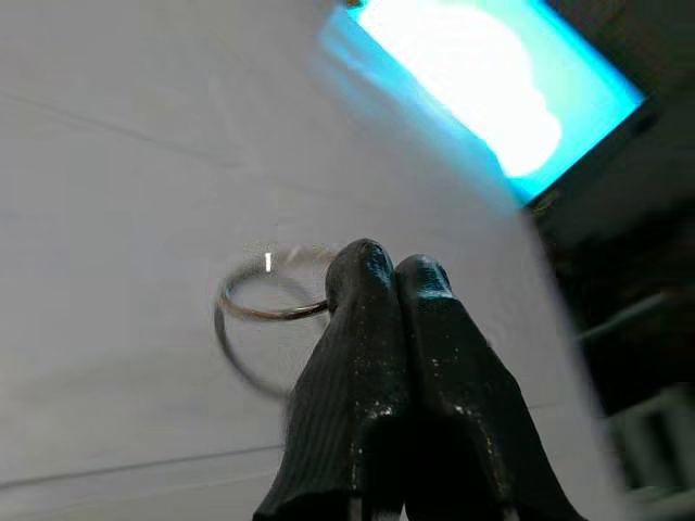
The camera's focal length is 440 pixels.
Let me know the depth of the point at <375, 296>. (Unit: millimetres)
The camera is separated from the point at <375, 296> by 72 mm.
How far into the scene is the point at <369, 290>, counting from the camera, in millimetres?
By my estimate, the point at <369, 290> is 75 mm from the camera.
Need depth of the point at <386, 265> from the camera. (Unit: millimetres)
The point at <386, 265> is at a depth of 91 mm.
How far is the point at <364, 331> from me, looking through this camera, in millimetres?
Along the camera's viewing axis, the point at <364, 331> is 64 mm out.
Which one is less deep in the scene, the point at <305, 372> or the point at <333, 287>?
Looking at the point at <305, 372> and the point at <333, 287>, the camera sits closer to the point at <305, 372>.
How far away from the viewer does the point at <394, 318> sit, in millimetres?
The point at <394, 318> has a depth from the camera of 69 mm.
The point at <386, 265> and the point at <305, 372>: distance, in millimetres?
A string stretched from the point at <386, 265> to the point at <305, 372> would measure 33 mm.
